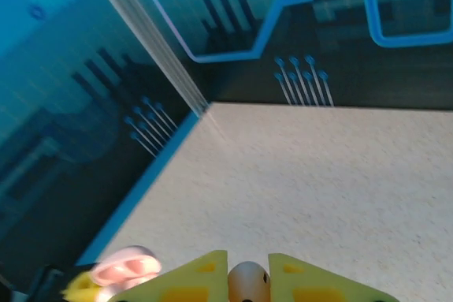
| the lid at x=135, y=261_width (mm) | 21 |
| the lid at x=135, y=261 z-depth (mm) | 200 |
